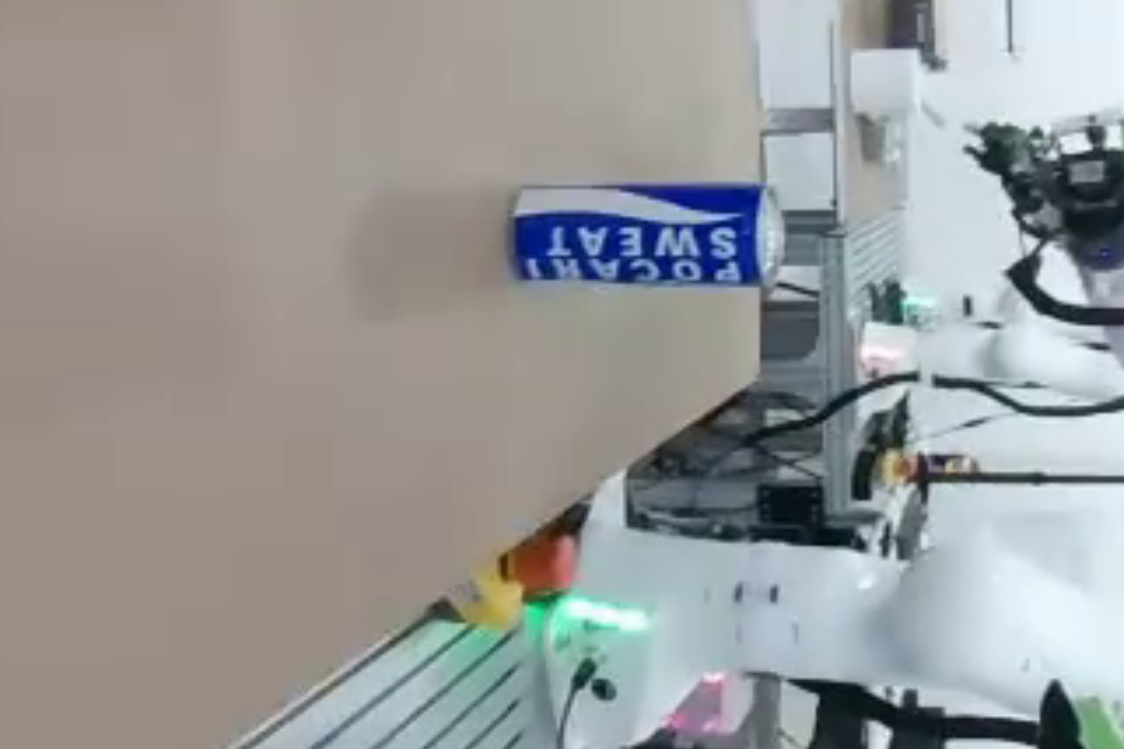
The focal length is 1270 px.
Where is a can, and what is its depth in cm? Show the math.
Position in the image: (646, 232)
Endpoints: (509, 236), (765, 236)
Span in the image = 765 - 509 = 256 px
True span ≈ 13.2 cm
Depth = focal length · true span / span in the image = 1270 · 13.2 / 256 = 65.5 cm
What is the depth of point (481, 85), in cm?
59.9
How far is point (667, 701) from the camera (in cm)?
105.7
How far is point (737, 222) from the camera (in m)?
0.600
